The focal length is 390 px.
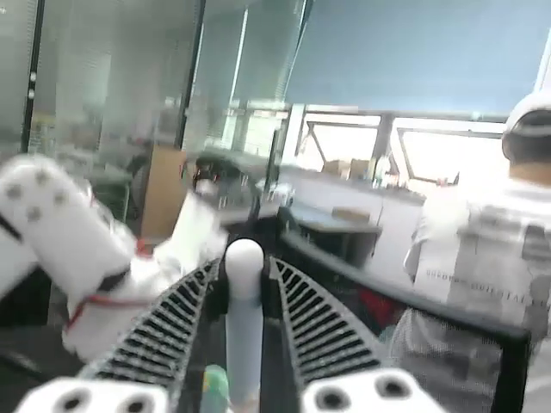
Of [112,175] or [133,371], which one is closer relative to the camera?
[133,371]

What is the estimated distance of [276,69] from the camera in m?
3.052

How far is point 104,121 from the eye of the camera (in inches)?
98.29

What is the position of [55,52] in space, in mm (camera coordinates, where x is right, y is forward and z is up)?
(-1250, 2280, 857)

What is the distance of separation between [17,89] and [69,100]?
0.270m

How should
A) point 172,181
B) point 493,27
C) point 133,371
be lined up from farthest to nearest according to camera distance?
point 172,181 → point 493,27 → point 133,371

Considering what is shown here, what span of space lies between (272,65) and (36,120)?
1.672m

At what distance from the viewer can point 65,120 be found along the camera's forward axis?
236.6 cm

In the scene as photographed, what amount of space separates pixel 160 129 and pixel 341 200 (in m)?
1.322

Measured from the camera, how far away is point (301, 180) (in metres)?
2.781

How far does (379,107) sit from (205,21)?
137.3 centimetres

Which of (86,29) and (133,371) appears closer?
(133,371)

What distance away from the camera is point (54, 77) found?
229.7cm

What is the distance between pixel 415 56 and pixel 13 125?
230.5 cm

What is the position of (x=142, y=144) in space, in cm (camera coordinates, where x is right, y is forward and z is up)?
(-86.4, 264.1, 37.3)

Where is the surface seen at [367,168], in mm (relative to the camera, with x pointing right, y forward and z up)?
(597, 2417, 198)

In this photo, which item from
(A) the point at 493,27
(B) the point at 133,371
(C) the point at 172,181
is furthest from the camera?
(C) the point at 172,181

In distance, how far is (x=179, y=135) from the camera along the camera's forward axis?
2761mm

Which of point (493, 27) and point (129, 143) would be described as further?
point (129, 143)

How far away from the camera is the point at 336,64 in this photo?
8.671ft

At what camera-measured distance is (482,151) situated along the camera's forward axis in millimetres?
1844

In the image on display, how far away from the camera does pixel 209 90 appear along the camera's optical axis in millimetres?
2847

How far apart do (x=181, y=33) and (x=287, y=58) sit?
0.806m
